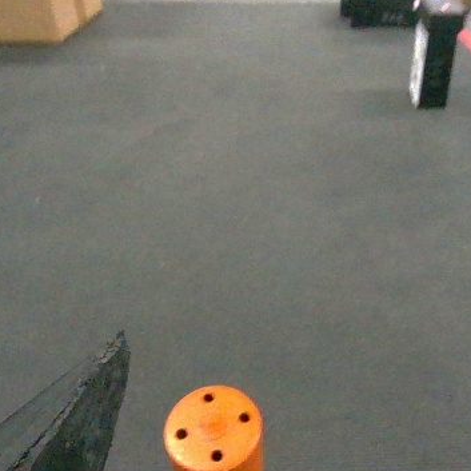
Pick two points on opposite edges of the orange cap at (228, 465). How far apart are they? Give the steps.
Physical span ≈ 4.2 cm
Edge pixels: (174, 467), (262, 465)
Span in the image = sqrt((262 - 174)^2 + (467 - 465)^2) = 88 px
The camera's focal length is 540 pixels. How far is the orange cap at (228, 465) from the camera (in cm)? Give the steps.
Distance = focal length * physical span / span in the image = 540 * 4.2 / 88 = 25.8 cm
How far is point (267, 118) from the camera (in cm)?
72.4
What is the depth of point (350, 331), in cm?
40.3
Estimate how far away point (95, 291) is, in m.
0.439
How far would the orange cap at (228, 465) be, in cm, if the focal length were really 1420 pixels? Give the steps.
Distance = focal length * physical span / span in the image = 1420 * 4.2 / 88 = 67.8 cm
